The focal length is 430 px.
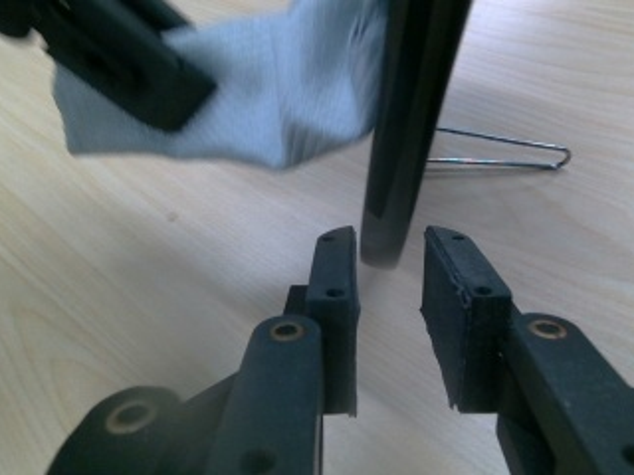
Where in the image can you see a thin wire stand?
(500,161)

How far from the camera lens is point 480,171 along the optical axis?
20.7 cm

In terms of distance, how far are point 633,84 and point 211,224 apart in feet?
0.785

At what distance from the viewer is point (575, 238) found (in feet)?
0.577

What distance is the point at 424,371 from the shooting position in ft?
0.514

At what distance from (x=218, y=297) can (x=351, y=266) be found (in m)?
0.121

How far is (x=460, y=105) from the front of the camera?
237mm

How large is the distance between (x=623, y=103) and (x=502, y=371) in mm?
216

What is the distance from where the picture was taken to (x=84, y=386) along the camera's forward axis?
7.18 inches

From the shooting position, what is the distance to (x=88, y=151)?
144 mm

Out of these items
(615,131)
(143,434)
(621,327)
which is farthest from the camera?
(615,131)

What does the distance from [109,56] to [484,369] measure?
11.8 cm

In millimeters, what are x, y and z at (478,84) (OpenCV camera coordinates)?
(95, -90, 245)

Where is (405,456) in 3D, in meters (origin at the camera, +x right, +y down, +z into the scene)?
(0.030, 0.073, 0.142)

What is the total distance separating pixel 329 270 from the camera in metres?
0.084

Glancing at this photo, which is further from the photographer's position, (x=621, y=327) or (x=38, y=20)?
(x=621, y=327)

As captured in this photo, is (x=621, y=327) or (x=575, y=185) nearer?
(x=621, y=327)

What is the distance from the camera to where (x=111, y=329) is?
19.6 cm
